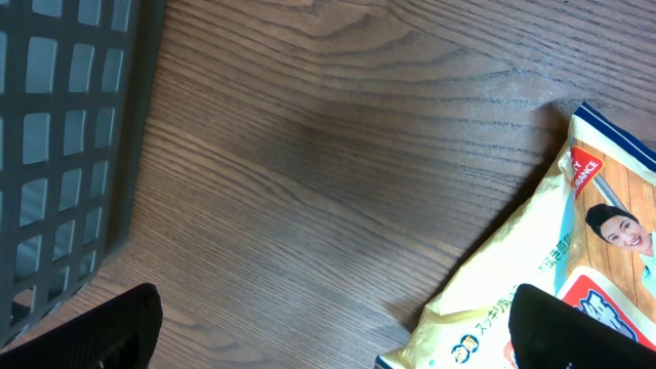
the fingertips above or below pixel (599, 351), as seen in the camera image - Above
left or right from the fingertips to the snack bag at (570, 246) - Right
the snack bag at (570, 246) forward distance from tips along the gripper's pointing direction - 81 mm
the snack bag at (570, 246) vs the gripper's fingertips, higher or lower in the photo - Higher
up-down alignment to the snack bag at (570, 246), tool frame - Down by 40 mm
